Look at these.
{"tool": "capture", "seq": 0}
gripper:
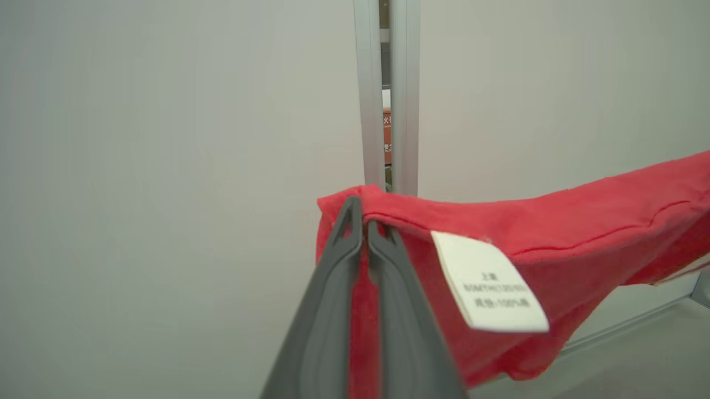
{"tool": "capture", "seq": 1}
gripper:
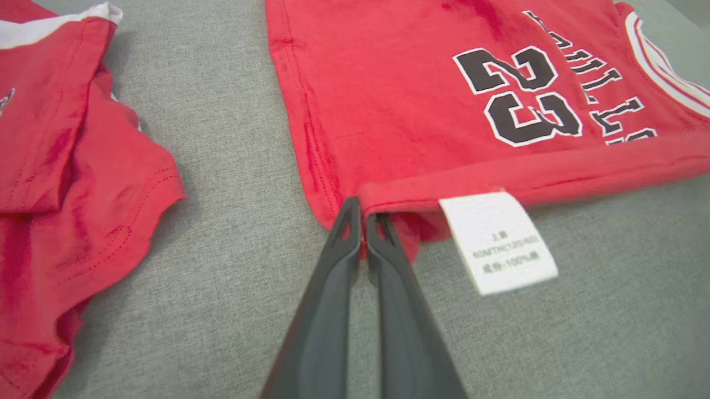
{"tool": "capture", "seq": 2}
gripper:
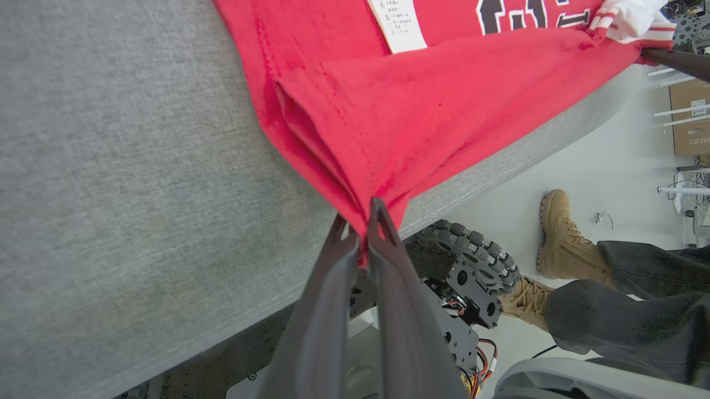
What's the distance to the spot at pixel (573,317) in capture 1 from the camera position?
Its depth is about 0.155 m.
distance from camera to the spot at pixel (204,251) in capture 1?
I'd estimate 0.141 m.
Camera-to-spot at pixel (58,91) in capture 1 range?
I'd say 0.146 m.
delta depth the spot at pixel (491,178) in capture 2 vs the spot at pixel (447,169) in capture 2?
About 0.053 m.
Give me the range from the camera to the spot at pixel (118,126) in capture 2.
0.085 m, roughly.
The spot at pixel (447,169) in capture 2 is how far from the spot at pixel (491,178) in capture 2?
Around 0.074 m, point to point.
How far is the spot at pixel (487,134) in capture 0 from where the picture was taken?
The spot at pixel (487,134) in capture 0 sits about 0.417 m away.
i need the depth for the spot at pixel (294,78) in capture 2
Around 0.103 m.
